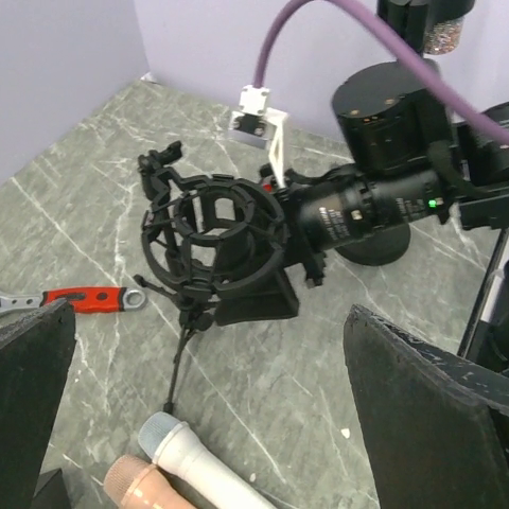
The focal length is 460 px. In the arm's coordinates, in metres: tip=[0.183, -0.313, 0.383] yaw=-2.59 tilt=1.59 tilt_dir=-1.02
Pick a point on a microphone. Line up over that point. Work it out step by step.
Microphone: at (174, 448)
Going straight down, the gripper lands: below the picture
Error right in the picture ~ -0.063 m
Error up in the picture ~ 0.058 m
Picture right, in the arm's axes = (cos(yaw), sin(yaw)) = (cos(-2.59), sin(-2.59)) = (-0.852, -0.524)
Picture up, in the arm's axes = (-sin(yaw), cos(yaw)) = (0.524, -0.852)
Move = error right * picture right + error up * picture up = -0.063 * (-0.852, -0.524) + 0.058 * (0.524, -0.852) = (0.084, -0.016) m
New position = tip + move = (0.183, -0.313) + (0.084, -0.016) = (0.267, -0.329) m
Length of the move = sqrt(0.084**2 + (-0.016)**2) = 0.086 m
Lined up to begin with (within 0.02 m)? 0.086 >= 0.02, so no
